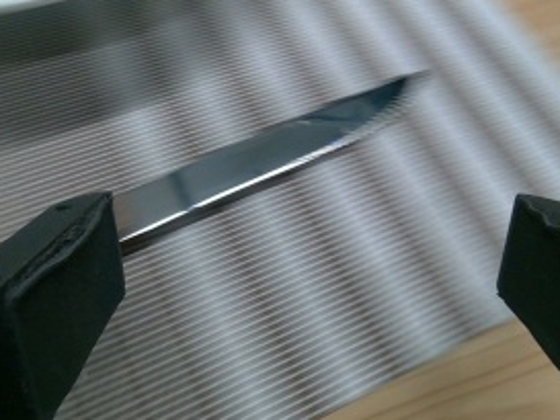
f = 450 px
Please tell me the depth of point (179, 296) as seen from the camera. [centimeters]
The depth is 11.3 centimeters.

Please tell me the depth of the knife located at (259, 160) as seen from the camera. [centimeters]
The depth is 13.3 centimeters.

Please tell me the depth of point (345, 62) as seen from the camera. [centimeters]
The depth is 15.5 centimeters.

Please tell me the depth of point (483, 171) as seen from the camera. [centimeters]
The depth is 13.8 centimeters.

